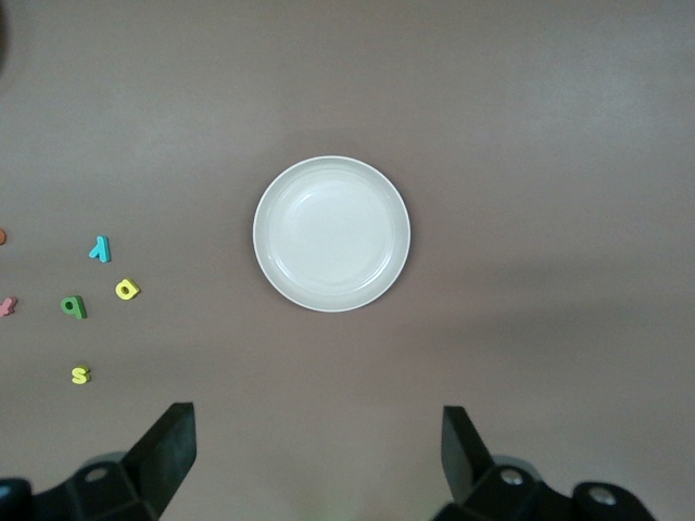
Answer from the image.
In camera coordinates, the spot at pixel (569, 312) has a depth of 0.57 meters.
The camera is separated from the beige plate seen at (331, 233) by 0.55 meters.
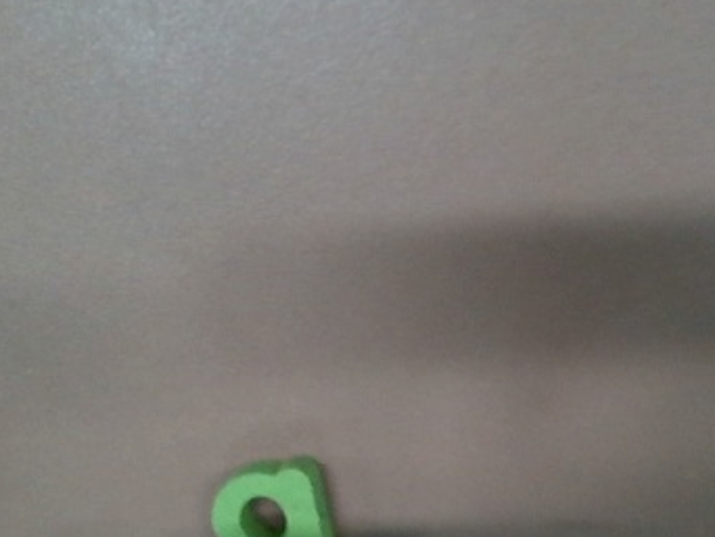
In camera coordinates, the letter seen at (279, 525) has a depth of 0.19 meters.
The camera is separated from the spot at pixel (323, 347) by 0.18 meters.
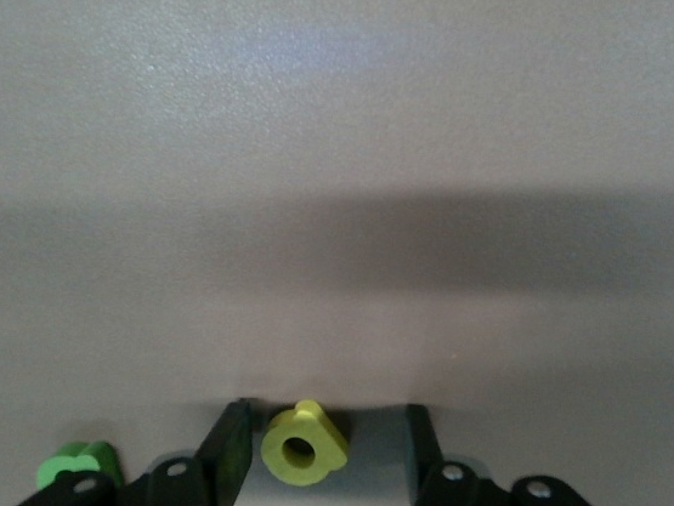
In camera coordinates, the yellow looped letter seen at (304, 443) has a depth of 0.16 meters.
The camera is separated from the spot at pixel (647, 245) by 0.13 meters.
